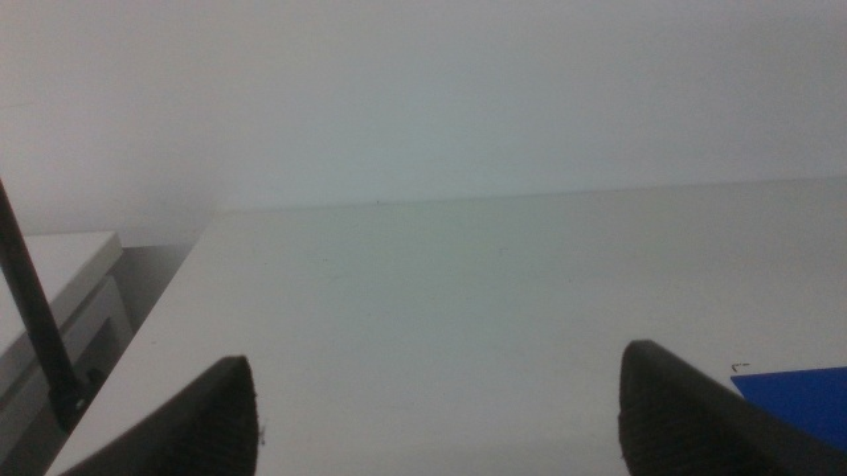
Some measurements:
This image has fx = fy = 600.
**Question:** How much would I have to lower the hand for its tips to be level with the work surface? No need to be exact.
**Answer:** 18 centimeters

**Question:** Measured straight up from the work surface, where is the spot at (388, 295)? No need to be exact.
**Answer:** 0 centimeters

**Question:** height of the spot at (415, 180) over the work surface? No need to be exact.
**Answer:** 3 centimeters

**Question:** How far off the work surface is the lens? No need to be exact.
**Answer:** 25 centimeters

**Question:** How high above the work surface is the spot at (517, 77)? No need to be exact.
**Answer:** 13 centimeters

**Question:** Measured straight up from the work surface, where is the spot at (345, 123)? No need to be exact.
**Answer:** 10 centimeters

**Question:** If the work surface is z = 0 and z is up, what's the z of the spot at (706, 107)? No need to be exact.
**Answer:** 9 centimeters

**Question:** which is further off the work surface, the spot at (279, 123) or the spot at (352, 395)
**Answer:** The spot at (279, 123)

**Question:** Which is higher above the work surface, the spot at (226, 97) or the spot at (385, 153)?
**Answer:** The spot at (226, 97)

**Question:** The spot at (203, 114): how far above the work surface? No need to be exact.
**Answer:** 11 centimeters

